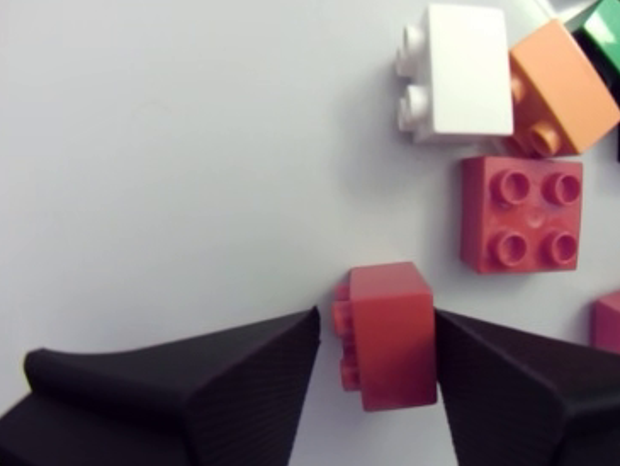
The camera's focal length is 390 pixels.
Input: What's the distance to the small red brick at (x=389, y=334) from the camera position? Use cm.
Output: 8.3cm from the camera.
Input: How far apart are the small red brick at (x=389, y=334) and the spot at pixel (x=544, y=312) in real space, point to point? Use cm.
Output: Around 6.7cm, point to point.
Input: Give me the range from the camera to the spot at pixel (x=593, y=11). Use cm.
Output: Maybe 6.9cm.
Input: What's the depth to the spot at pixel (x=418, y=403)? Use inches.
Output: That's 3.3in.
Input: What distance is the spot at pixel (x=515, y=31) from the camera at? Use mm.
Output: About 99mm from the camera.
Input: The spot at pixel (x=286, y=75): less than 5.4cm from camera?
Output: no
